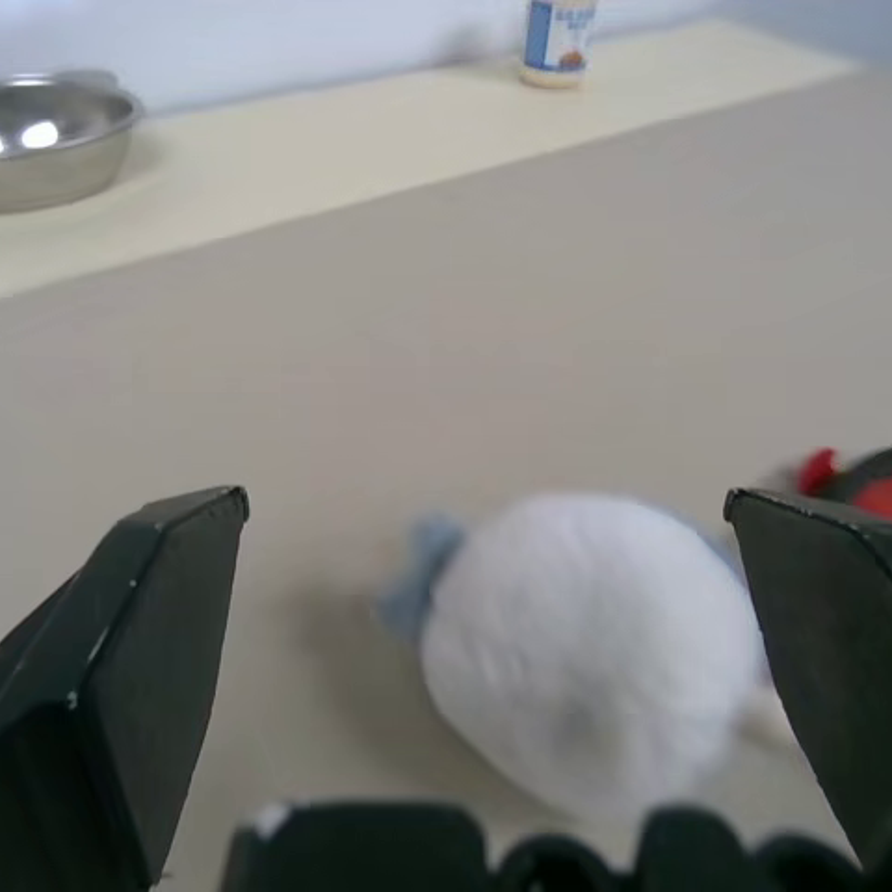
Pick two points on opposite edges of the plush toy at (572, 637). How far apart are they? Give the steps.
Real span ≈ 6.9 cm
Endpoints: (503, 773), (641, 504)
Apparent span = √((641 − 503)² + (773 − 504)²) = 302 px
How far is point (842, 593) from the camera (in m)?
0.077
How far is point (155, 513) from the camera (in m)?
0.084
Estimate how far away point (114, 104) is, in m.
0.479
